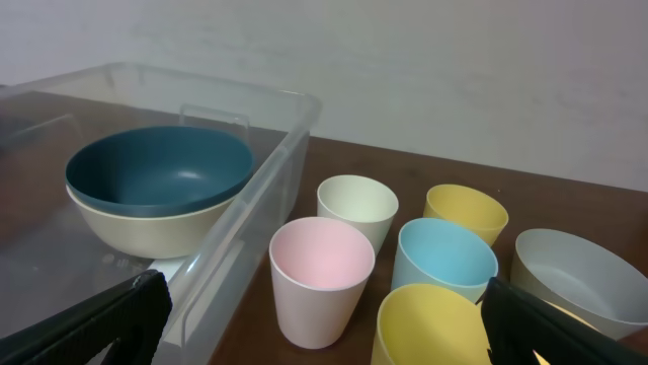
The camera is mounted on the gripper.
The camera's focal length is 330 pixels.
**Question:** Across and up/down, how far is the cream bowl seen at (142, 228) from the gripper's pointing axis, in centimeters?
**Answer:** Move 14.5 centimeters to the left and 7.3 centimeters down.

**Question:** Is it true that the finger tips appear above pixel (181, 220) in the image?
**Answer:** No.

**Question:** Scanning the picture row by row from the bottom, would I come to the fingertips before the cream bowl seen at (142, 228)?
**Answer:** Yes.

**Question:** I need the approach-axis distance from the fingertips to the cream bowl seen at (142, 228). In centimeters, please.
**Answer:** About 15.0 centimeters, forward only.

